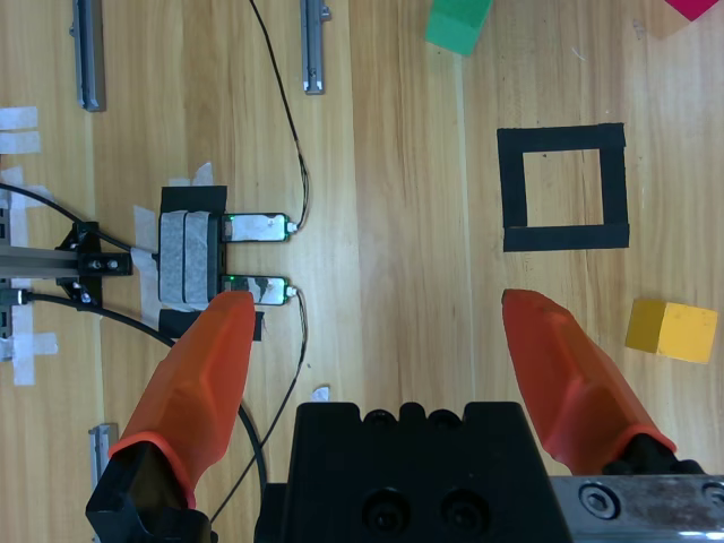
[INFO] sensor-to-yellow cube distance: 32.3 cm
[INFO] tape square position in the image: column 562, row 188
